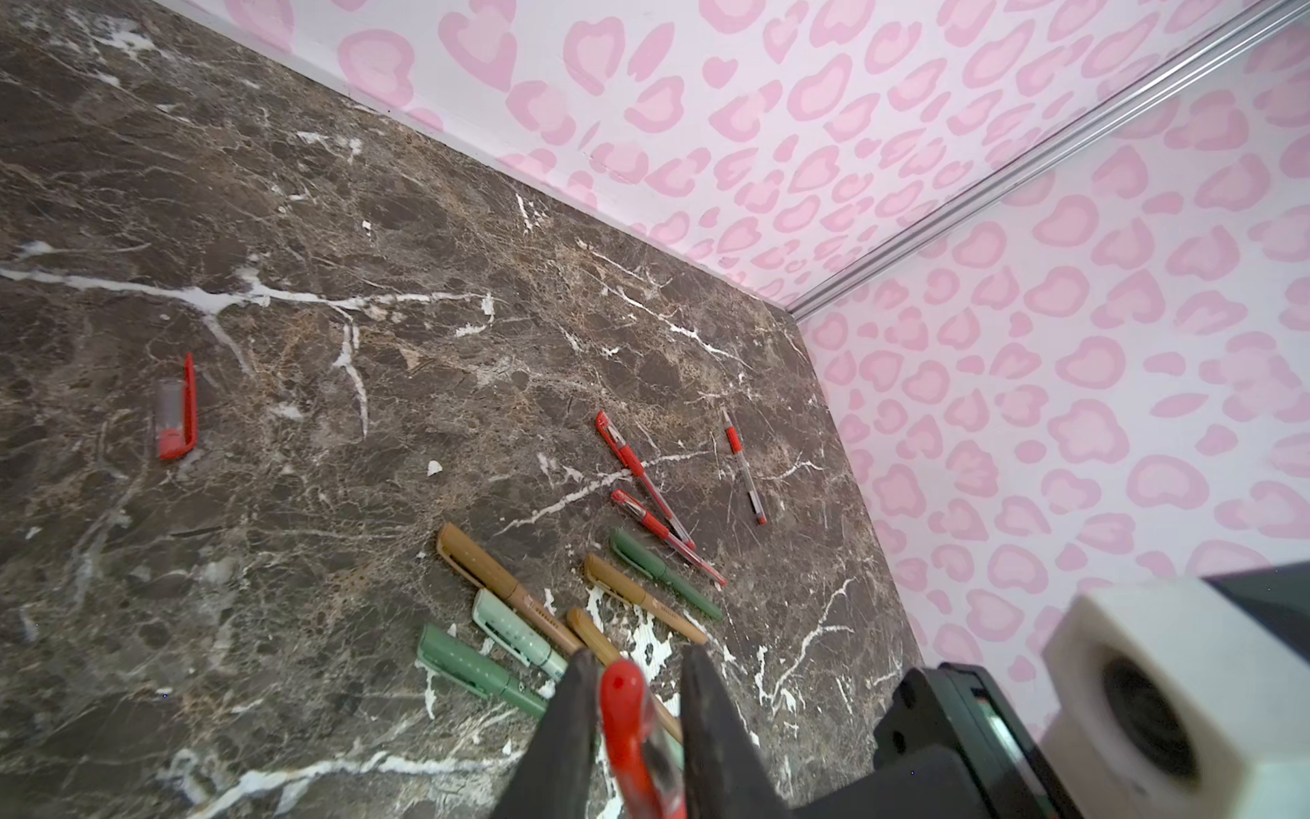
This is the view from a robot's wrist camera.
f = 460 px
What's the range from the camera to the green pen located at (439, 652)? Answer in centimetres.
24.9 centimetres.
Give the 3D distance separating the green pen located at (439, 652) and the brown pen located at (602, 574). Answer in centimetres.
12.5 centimetres.
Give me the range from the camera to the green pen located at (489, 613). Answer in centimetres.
27.5 centimetres.
